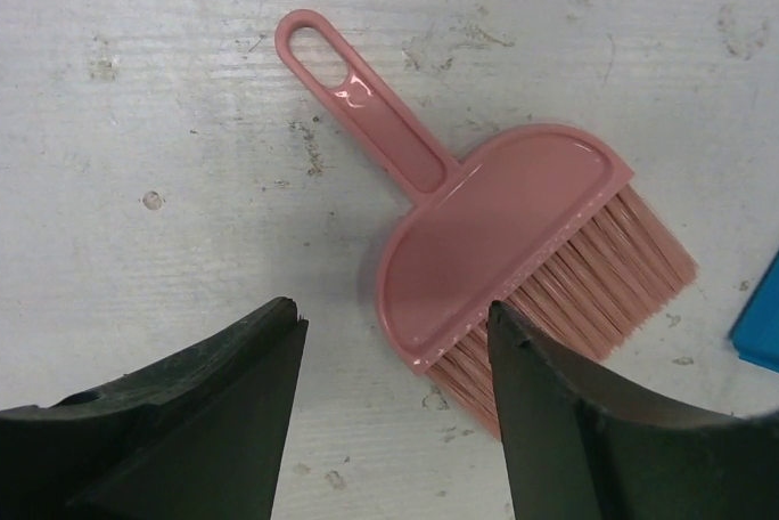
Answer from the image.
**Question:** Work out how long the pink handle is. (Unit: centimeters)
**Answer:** 8.3cm

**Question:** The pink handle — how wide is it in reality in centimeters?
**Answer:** 2.1cm

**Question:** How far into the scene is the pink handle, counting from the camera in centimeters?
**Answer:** 18.3cm

